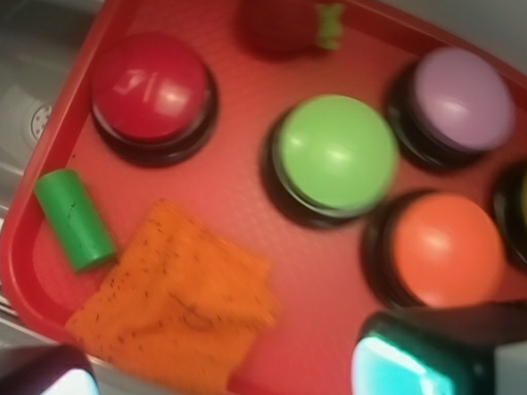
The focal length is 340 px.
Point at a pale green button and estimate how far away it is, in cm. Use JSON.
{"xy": [337, 146], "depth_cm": 20.3}
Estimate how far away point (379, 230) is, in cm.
21.7
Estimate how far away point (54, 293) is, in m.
0.222
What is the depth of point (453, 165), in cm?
23.3
